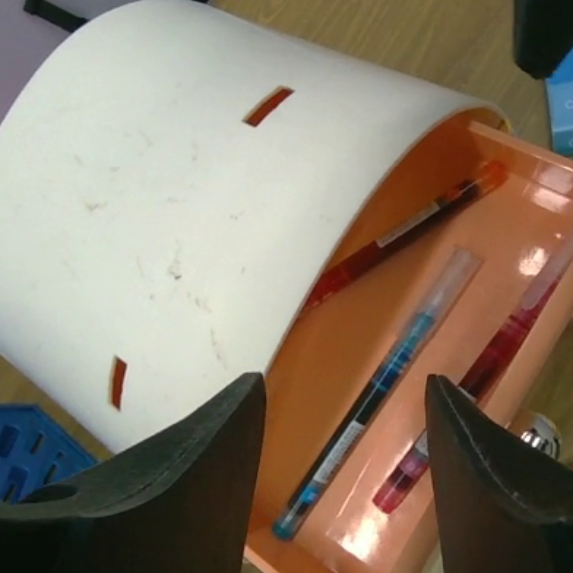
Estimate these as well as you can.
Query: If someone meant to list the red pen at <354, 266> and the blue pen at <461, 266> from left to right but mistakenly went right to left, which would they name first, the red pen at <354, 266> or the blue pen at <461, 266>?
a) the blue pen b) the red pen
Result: a) the blue pen
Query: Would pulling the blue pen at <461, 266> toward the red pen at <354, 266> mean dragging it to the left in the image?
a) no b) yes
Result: b) yes
